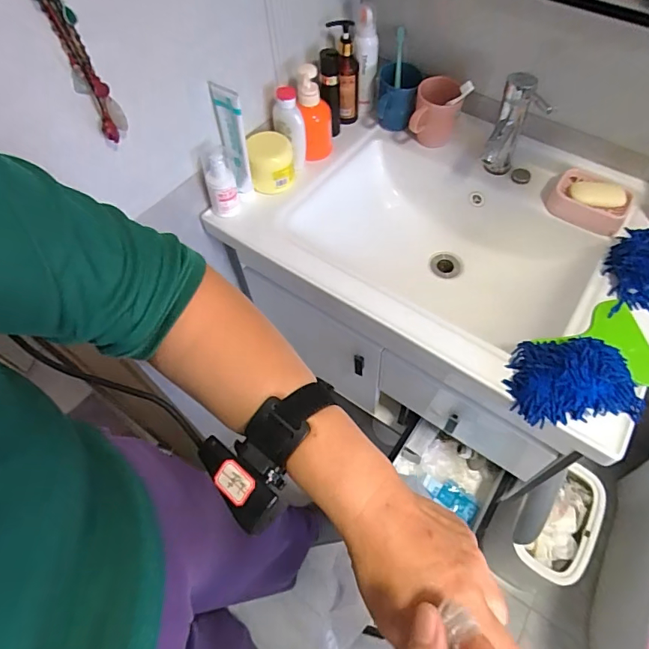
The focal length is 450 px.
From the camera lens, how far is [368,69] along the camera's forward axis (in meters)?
0.831

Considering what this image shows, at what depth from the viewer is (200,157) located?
2.320ft

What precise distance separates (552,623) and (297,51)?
1.394 metres

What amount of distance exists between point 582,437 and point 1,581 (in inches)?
22.16

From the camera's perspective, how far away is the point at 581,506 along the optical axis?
1001 millimetres

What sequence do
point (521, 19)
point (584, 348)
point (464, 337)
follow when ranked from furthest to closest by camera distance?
1. point (521, 19)
2. point (464, 337)
3. point (584, 348)

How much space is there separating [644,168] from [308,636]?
122.8 cm

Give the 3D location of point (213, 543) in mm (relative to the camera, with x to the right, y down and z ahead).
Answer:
(-113, 228, 503)

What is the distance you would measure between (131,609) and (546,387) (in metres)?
0.467

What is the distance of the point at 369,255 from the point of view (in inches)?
34.11

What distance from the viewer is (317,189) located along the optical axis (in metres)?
0.826

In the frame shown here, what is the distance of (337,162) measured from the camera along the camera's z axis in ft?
2.795

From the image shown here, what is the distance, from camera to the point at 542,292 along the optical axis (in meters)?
0.756

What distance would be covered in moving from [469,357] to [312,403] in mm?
350

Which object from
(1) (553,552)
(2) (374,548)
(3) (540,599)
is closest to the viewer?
(2) (374,548)

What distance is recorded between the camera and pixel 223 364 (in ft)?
1.029

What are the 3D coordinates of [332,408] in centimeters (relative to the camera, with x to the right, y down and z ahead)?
(0.8, 5.8, 32.3)

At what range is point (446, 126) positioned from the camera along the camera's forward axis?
0.807 m

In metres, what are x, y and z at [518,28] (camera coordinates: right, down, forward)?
(0.381, -0.579, 0.816)

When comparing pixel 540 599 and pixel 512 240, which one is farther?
pixel 540 599

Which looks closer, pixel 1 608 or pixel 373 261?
pixel 1 608

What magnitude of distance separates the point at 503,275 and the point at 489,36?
489 mm

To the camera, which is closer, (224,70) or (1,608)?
(1,608)
